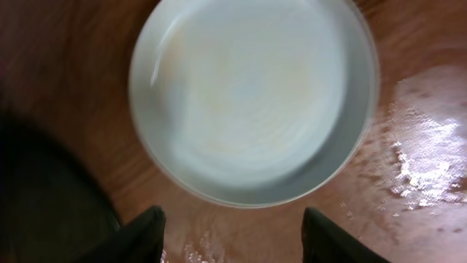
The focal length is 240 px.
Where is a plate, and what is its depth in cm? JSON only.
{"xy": [251, 95], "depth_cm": 20.7}
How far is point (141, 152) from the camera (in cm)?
24.2
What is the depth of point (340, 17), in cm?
18.3
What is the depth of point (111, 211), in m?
0.263
